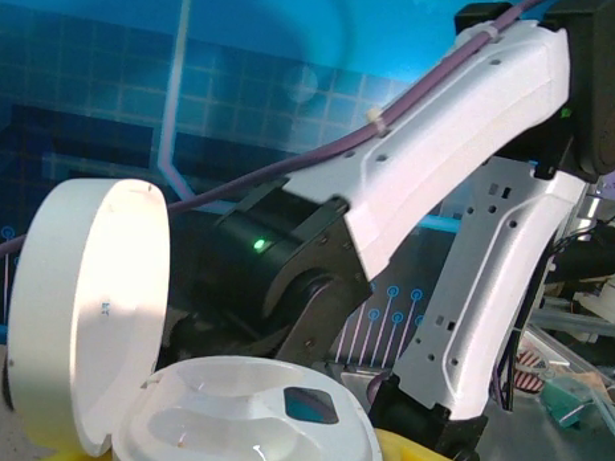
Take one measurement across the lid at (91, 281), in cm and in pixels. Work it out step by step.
True size ≈ 4.2 cm
Edge pixels: (65, 449), (108, 180)
Size in pixels = √((108 − 65)² + (449 − 180)²) = 272 px
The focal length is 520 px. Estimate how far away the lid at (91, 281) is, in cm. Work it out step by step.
Depth = focal length × true size / size in pixels = 520 × 4.2 / 272 = 8.0 cm
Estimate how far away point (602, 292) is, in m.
1.218
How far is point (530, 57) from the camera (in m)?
0.285
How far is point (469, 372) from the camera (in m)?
0.389
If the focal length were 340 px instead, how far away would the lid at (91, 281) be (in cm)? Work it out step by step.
Depth = focal length × true size / size in pixels = 340 × 4.2 / 272 = 5.2 cm
